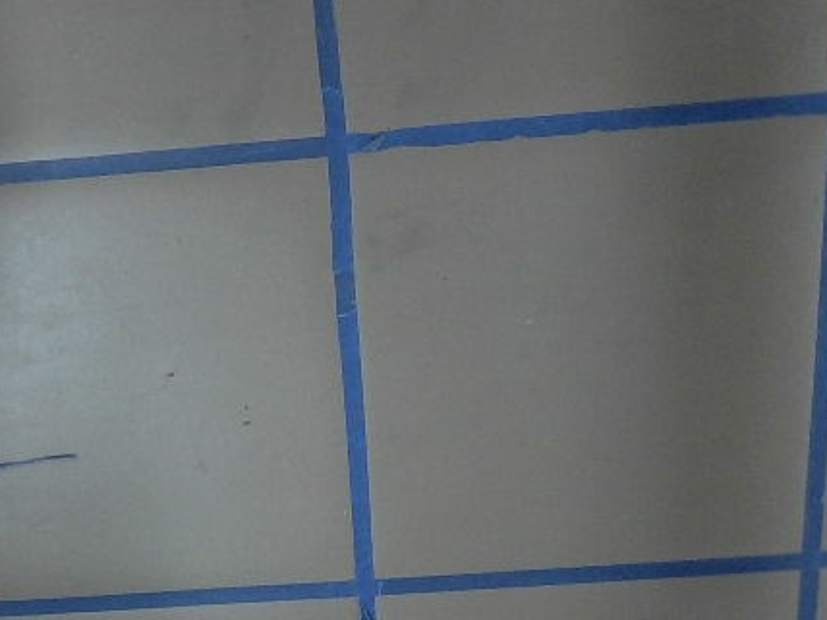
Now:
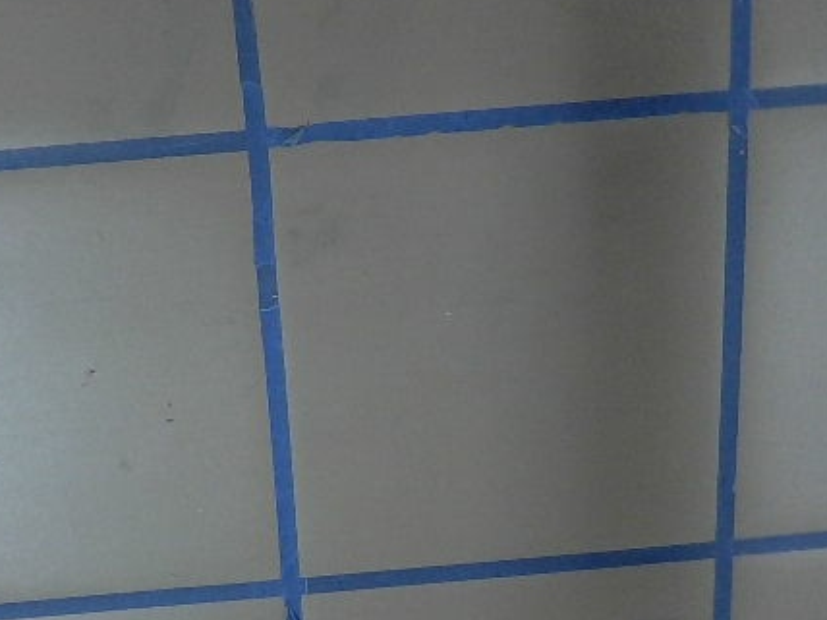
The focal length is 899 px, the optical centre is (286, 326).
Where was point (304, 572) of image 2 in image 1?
[378, 574]
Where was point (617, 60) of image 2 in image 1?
[711, 61]
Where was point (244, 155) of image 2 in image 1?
[324, 161]
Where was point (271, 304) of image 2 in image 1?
[349, 309]
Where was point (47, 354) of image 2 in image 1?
[127, 357]
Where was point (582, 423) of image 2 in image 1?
[665, 432]
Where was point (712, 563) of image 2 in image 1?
[796, 574]
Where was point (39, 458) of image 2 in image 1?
[119, 458]
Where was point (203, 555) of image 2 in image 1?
[278, 555]
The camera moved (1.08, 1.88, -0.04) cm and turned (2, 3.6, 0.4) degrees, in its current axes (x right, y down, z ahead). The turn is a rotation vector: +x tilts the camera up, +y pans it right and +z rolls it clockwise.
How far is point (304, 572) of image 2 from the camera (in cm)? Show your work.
Same point in image 1: (378, 574)
Lens distortion: small
Corrected for the turn = (378, 574) rotated by (-2, -3.6, -0.4) degrees = (324, 606)
Parallax in y = 606 − 572 = 34 px
Pixels from centre = 606 − 326 = 280 px
Depth = (focal length × move down − pixels from centre × move ahead) ÷ parallax = (899 × 1.88 − 280 × (-0.04)) ÷ 34 = (1690.12 − (-11.2)) ÷ 34 = 1701.32 ÷ 34 = 50.0 cm
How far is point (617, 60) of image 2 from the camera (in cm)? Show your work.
Same point in image 1: (711, 61)
Lens distortion: small
Corrected for the turn = (711, 61) rotated by (-2, -3.6, -0.4) degrees = (639, 99)
Parallax in y = 99 − 60 = 39 px
Pixels from centre = 99 − 326 = -227 px
Depth = (focal length × move down − pixels from centre × move ahead) ÷ parallax = (899 × 1.88 − (-227) × (-0.04)) ÷ 39 = (1690.12 − 9.08) ÷ 39 = 1681.04 ÷ 39 = 43.1 cm
